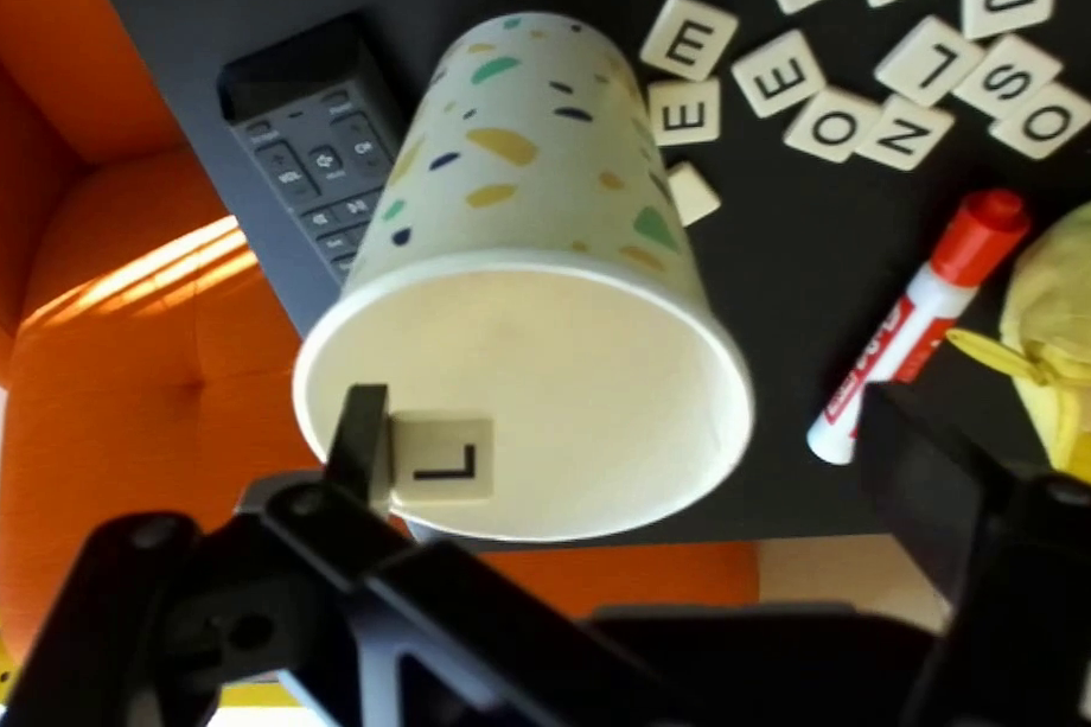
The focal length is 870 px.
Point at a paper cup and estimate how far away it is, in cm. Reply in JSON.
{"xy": [535, 357], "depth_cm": 20.4}
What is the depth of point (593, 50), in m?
0.21
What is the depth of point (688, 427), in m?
0.17
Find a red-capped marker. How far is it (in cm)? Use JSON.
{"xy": [988, 227], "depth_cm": 24.1}
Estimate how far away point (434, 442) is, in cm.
15.1
